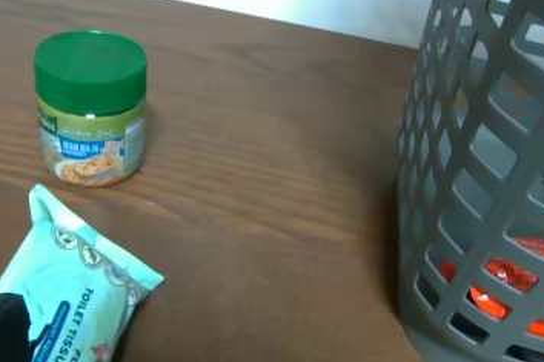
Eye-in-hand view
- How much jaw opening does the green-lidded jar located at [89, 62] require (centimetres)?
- I'd say 6.1 centimetres.
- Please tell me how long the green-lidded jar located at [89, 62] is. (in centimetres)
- Estimated 9.9 centimetres.
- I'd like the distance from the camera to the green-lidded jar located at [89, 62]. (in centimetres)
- Somewhere near 29.7 centimetres.
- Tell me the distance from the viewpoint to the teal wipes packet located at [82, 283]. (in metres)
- Maybe 0.224 metres.
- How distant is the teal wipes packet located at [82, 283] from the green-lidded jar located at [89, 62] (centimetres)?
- About 13.6 centimetres.
